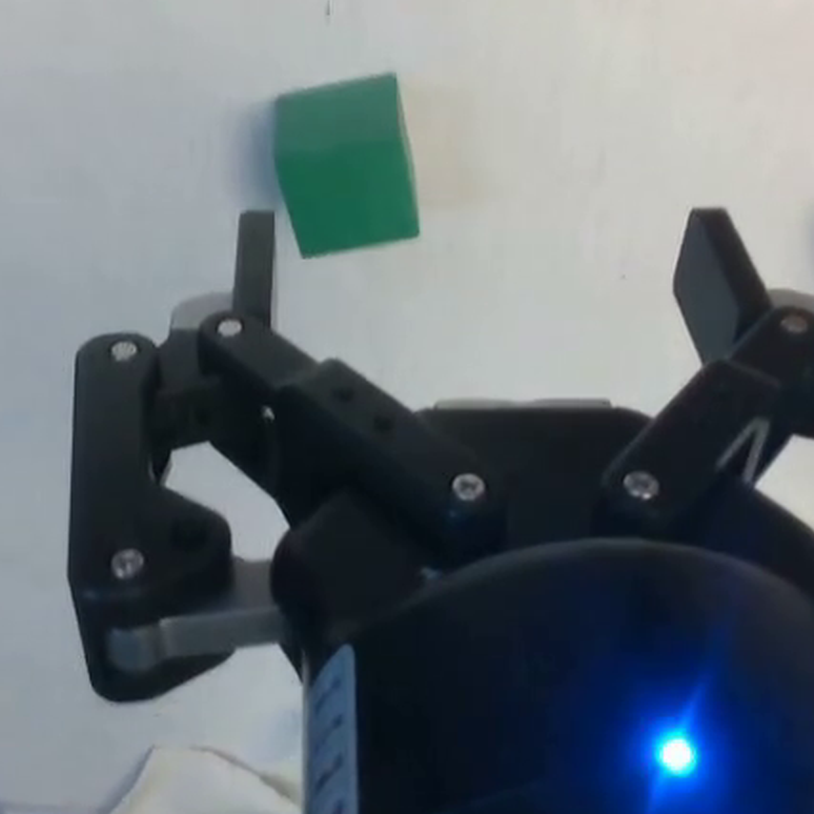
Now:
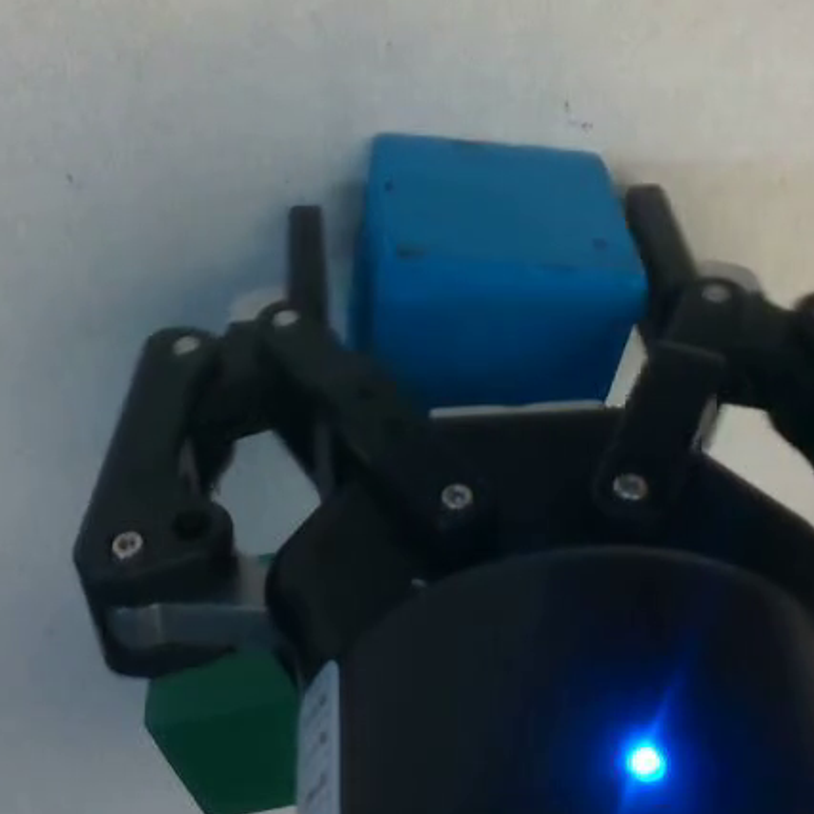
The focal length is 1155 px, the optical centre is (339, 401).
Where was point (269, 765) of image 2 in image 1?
[349, 204]
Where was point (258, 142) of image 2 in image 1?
out of view
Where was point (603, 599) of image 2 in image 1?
on the gripper
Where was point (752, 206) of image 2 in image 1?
out of view
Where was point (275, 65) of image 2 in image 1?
out of view
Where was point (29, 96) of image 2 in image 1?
out of view
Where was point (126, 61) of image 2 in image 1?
out of view
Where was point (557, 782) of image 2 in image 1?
on the gripper
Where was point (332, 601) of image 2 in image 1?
moved
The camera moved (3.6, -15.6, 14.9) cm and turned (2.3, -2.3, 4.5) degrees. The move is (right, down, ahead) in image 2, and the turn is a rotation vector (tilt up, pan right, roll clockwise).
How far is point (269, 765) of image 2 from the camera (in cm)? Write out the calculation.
Match in image 1: (349, 204)
Lens distortion: small
Without the rotation = (349, 204) rotated by (-2.3, 2.3, -4.5) degrees = (382, 249)
Parallax in y = 249 - 765 = -516 px
Pixels from centre = 249 - 401 = -152 px
Depth = (focal length * move down - pixels from centre * move ahead) / parallax = (1155 * (-15.6) - (-152) * 14.9) / (-516) = (-18018 - (-2264.8)) / (-516) = -15753.2 / (-516) = 30.5 cm
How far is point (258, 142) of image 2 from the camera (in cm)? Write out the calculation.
Match in image 1: out of view, so can't triangulate
Depth ≈ 25.0 cm
